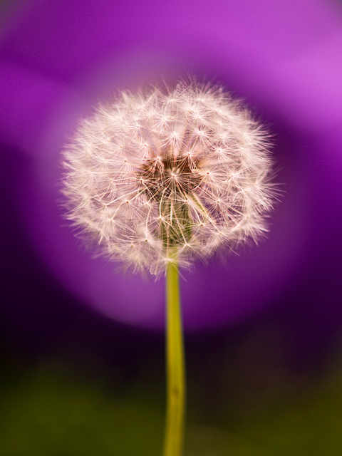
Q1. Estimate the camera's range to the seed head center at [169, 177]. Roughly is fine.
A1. Around 9 centimetres.

